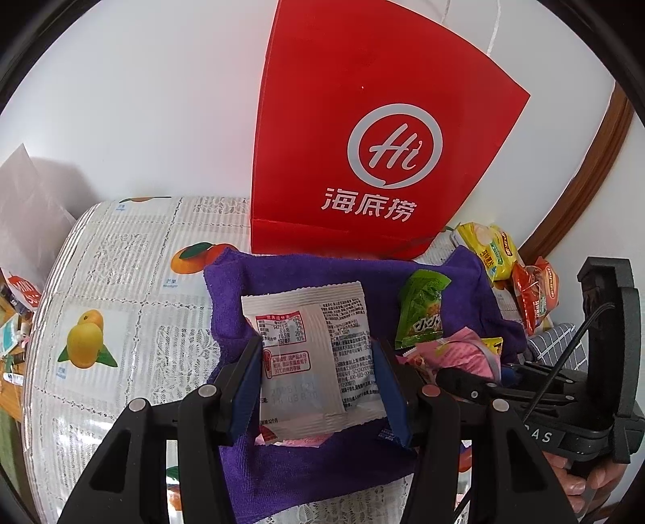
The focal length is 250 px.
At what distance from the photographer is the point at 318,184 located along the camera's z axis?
0.661ft

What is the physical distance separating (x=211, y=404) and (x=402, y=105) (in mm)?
206

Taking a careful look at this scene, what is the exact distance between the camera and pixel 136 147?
22.7 centimetres

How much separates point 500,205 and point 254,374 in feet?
1.753

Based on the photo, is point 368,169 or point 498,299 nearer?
point 368,169

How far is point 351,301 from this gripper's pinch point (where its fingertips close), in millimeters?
30

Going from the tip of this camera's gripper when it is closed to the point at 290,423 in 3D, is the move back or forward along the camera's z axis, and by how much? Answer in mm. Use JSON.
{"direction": "back", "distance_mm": 23}

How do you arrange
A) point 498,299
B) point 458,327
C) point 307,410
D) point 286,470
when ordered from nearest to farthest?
1. point 307,410
2. point 286,470
3. point 458,327
4. point 498,299

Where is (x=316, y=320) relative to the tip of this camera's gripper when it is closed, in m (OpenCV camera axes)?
(0.000, -0.013, -0.001)

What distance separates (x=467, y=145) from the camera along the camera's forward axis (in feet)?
0.546

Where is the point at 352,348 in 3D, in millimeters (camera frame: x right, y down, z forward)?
(18, 35, 123)

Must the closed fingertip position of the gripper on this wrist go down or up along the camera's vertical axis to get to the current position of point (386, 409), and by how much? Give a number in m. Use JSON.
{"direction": "down", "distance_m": 0.017}

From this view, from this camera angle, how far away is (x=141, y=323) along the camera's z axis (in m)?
0.193

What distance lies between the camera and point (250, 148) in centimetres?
27.2

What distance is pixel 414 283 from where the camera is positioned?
24.9 centimetres

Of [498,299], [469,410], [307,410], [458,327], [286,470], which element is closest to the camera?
[469,410]

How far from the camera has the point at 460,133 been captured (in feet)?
0.511

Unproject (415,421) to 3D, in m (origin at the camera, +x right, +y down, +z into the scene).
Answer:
(0.031, 0.045, 0.066)

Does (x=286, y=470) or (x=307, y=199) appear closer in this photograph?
(x=286, y=470)

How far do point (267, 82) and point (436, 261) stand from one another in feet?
1.075

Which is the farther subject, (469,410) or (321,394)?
(321,394)

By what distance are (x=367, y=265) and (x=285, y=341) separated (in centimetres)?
15.8

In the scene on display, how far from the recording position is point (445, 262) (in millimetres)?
335

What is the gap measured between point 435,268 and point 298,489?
27.2 centimetres

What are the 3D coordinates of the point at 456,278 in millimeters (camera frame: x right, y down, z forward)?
(184, -2, 293)

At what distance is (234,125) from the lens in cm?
24.2

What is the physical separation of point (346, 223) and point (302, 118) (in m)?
0.119
